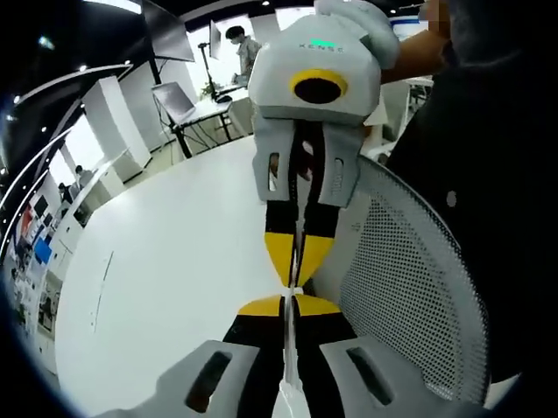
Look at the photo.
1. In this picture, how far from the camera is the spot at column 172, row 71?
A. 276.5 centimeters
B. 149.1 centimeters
A. 276.5 centimeters
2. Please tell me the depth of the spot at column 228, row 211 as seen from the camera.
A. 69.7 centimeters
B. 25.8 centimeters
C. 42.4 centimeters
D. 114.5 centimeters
C. 42.4 centimeters
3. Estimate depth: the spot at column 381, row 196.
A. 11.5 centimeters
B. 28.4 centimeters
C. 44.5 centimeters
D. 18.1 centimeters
D. 18.1 centimeters
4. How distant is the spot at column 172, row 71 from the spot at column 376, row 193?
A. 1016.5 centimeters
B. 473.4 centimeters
B. 473.4 centimeters
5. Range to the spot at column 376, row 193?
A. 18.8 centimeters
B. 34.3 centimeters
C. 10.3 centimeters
A. 18.8 centimeters
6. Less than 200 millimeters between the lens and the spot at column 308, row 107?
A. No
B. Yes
B. Yes
